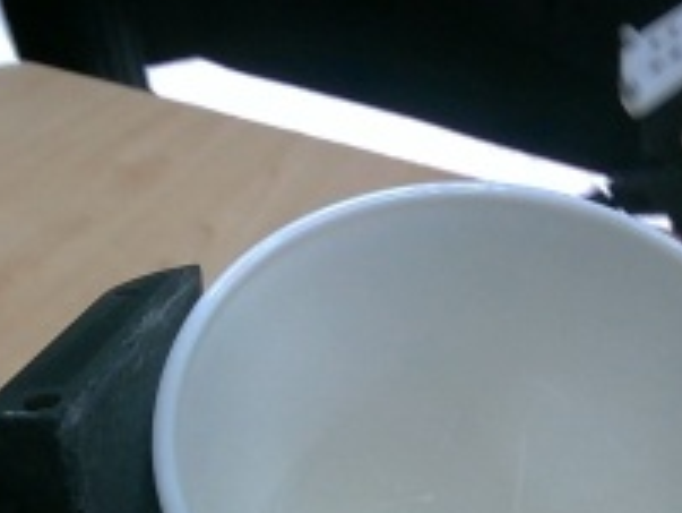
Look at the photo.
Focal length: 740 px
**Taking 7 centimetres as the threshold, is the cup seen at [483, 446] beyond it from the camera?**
yes

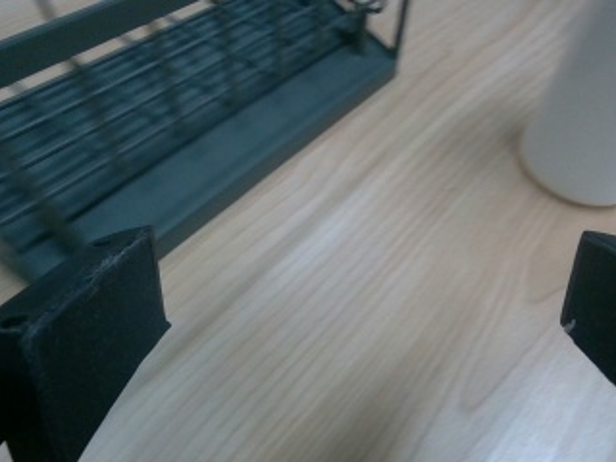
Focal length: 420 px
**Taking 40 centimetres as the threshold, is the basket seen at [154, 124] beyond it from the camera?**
no

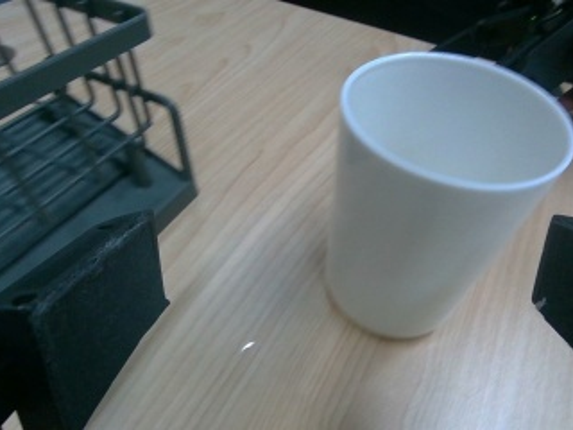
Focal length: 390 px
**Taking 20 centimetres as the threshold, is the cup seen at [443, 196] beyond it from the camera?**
no

